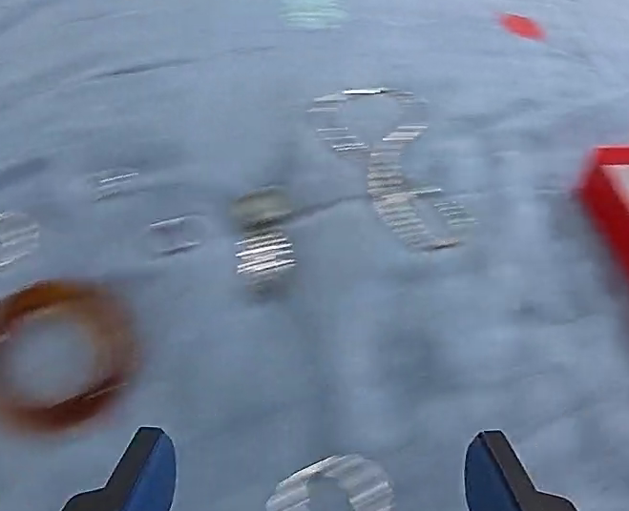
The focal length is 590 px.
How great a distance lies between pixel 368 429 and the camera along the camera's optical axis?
25.1cm

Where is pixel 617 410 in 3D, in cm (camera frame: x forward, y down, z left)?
(26.1, 7.6, -15.3)

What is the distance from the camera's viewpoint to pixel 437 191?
0.346m

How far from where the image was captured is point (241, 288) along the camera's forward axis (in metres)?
0.293

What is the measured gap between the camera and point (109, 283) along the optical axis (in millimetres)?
285

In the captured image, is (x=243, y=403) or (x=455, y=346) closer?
(x=243, y=403)

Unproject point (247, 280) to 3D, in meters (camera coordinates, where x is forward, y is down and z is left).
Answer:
(0.296, 0.013, 0.034)

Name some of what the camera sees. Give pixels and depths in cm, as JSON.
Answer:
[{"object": "blue spread", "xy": [136, 40], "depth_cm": 42.5}]

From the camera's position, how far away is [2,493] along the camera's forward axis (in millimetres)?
215

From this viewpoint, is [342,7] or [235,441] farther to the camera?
[342,7]

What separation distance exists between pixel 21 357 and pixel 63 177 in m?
0.118

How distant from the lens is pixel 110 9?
18.05 inches

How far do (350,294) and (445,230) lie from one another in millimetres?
72

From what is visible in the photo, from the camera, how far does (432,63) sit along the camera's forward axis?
44.8cm

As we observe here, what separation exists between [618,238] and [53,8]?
1.599 ft

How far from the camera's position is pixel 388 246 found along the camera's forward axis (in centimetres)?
31.4

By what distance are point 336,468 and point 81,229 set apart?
18.4 cm
